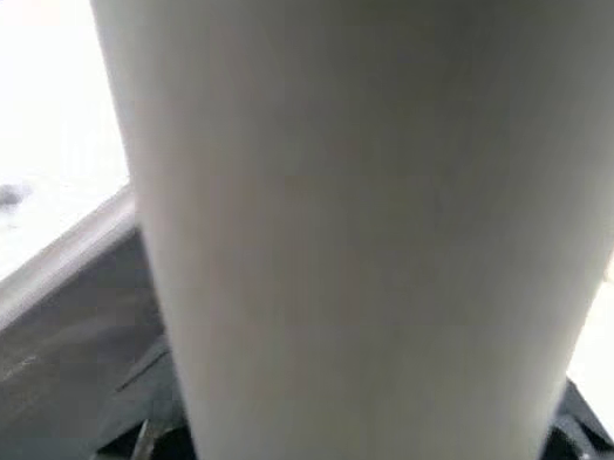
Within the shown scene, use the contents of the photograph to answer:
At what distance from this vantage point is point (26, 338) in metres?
0.285

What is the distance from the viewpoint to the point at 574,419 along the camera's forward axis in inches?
2.54

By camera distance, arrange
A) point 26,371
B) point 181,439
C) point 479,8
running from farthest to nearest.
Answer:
point 26,371 > point 181,439 > point 479,8

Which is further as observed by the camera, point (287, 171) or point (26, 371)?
point (26, 371)

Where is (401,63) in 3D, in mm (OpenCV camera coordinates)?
(7, -13, 36)

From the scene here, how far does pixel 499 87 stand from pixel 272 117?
18mm

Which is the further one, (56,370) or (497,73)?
(56,370)

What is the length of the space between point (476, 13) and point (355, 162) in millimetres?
14

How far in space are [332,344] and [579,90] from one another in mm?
31

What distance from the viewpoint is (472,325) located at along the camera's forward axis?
1.82 inches

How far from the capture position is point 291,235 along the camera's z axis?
42 mm

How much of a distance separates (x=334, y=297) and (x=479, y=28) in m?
0.026

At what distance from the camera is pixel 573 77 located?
1.48 inches

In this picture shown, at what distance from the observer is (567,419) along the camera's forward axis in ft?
0.211

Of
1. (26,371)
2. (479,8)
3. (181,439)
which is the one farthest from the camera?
(26,371)

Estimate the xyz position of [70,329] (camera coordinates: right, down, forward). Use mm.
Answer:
(-150, 63, 290)

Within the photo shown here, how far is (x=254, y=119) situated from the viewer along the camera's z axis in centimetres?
3.8

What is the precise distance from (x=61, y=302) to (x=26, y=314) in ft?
0.073

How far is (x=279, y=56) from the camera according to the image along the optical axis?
0.036 meters

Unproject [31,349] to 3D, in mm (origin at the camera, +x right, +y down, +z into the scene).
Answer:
(-168, 72, 277)

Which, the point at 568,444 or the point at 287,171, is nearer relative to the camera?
the point at 287,171

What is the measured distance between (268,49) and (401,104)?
0.011 m

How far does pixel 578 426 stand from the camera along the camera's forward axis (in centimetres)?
6.4
